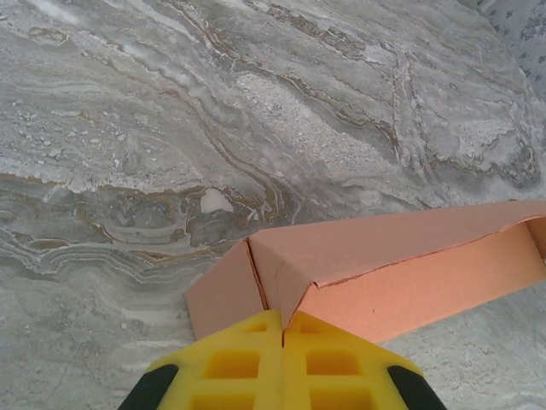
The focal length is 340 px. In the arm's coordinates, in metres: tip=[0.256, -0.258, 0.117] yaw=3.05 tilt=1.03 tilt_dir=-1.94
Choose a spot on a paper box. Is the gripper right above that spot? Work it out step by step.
Paper box: at (322, 266)
Where the gripper would land: (199, 362)
Offset right in the picture ~ 0.003 m
Offset up in the picture ~ 0.013 m
Picture right, in the arm's axes = (cos(yaw), sin(yaw)) = (cos(3.05), sin(3.05)) = (-0.996, 0.091)
Picture up, in the arm's axes = (-sin(yaw), cos(yaw)) = (-0.091, -0.996)
Move = offset right * picture right + offset up * picture up = 0.003 * (-0.996, 0.091) + 0.013 * (-0.091, -0.996) = (-0.004, -0.013) m
New position = tip + move = (0.256, -0.258) + (-0.004, -0.013) = (0.252, -0.271) m
Length of the move = sqrt((-0.004)**2 + (-0.013)**2) = 0.014 m
Lined up (within 0.02 m)? 0.014 < 0.02, so yes
